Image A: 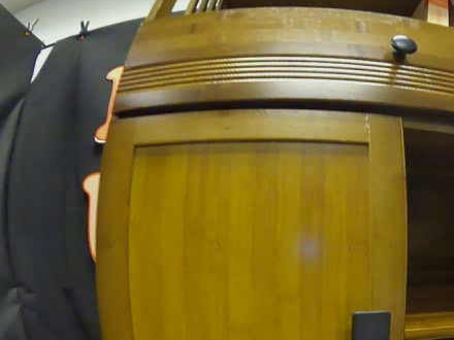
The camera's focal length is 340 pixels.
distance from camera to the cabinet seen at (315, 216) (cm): 26
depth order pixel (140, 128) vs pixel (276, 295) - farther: pixel (140, 128)
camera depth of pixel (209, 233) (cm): 27
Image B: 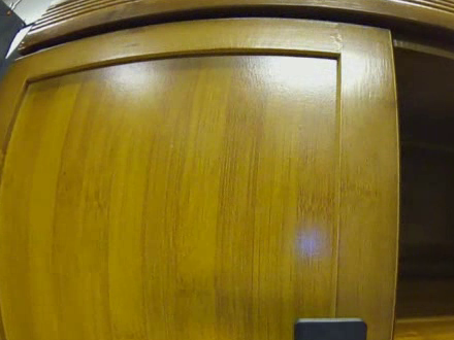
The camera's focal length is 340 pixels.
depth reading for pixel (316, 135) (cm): 16
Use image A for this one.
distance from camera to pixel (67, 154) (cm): 94
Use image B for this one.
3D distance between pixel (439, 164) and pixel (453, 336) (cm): 40
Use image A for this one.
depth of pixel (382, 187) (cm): 26
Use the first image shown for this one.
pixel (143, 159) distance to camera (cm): 29
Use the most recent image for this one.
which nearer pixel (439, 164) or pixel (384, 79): pixel (384, 79)
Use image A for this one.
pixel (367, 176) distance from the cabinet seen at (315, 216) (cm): 6
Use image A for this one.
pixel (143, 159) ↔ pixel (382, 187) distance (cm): 21
